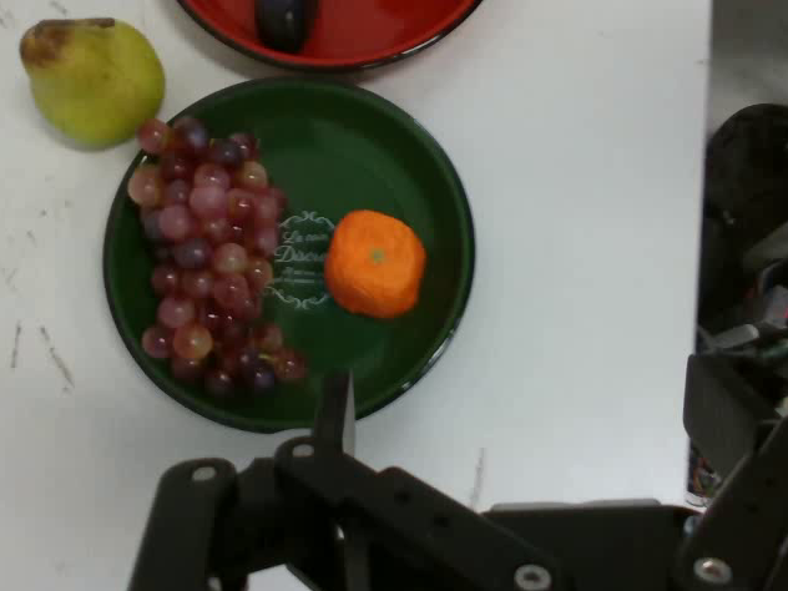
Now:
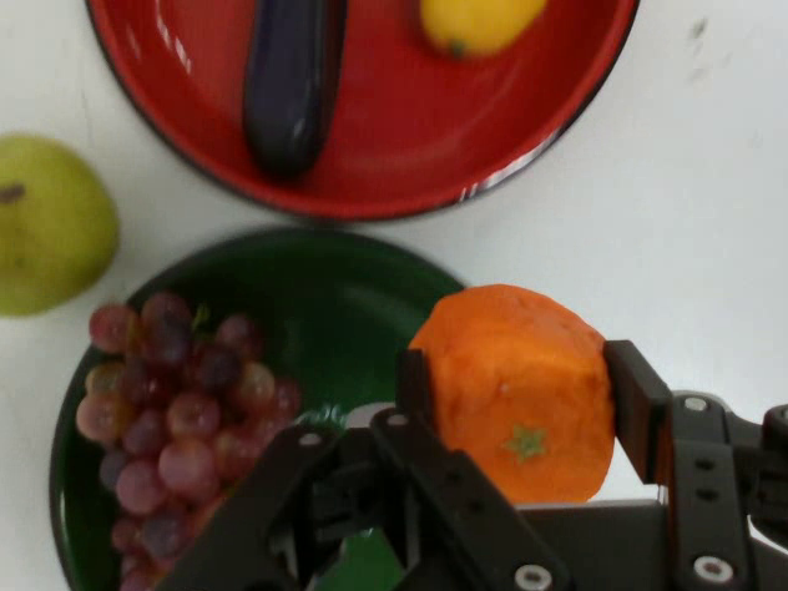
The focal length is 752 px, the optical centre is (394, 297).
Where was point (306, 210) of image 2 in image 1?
[295, 61]
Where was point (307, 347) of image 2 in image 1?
[293, 164]
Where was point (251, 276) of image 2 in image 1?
[256, 109]
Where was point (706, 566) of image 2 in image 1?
on the gripper
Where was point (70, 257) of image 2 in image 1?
[135, 86]
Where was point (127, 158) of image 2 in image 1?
[171, 46]
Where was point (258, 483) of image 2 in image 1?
on the gripper
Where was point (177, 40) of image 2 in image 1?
out of view
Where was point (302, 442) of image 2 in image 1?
on the gripper
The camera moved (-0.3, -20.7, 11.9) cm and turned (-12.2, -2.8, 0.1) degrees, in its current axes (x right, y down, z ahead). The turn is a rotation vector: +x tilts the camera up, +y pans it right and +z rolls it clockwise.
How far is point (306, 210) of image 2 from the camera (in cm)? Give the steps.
Same point in image 1: (295, 61)
Lens distortion: small
Corrected for the turn = (295, 61) rotated by (12.2, 2.8, -0.1) degrees = (324, -128)
Shift in y = -128 − 210 = -338 px
Pixels from centre = -128 − 297 = -425 px
Depth = (focal length × move down − pixels from centre × move ahead) ÷ shift = (752 × (-20.7) − (-425) × 11.9) ÷ (-338) = (-15566.4 − (-5057.5)) ÷ (-338) = -10508.9 ÷ (-338) = 31.1 cm
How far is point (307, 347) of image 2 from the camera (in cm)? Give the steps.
Same point in image 1: (293, 164)
Lens distortion: small
Corrected for the turn = (293, 164) rotated by (12.2, 2.8, -0.1) degrees = (325, -9)
Shift in y = -9 − 347 = -356 px
Pixels from centre = -9 − 297 = -306 px
Depth = (focal length × move down − pixels from centre × move ahead) ÷ shift = (752 × (-20.7) − (-306) × 11.9) ÷ (-356) = (-15566.4 − (-3641.4)) ÷ (-356) = -11925 ÷ (-356) = 33.5 cm
